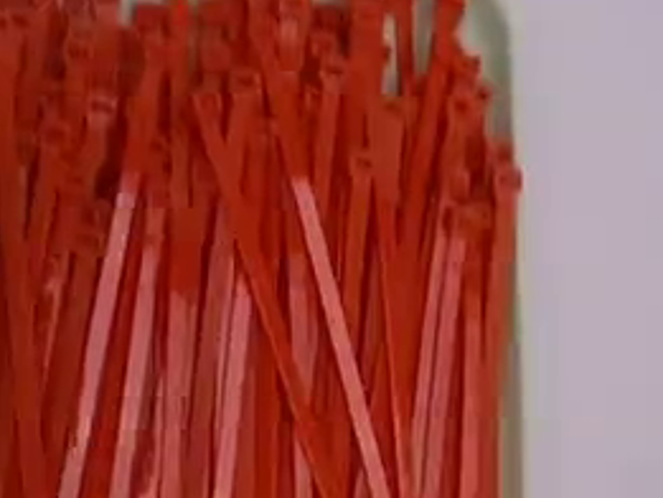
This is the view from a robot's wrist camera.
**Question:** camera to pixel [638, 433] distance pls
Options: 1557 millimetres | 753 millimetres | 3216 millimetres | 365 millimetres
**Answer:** 365 millimetres

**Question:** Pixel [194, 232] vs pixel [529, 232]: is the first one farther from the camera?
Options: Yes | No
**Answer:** No

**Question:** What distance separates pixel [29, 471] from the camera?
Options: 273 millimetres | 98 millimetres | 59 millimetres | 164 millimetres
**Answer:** 273 millimetres

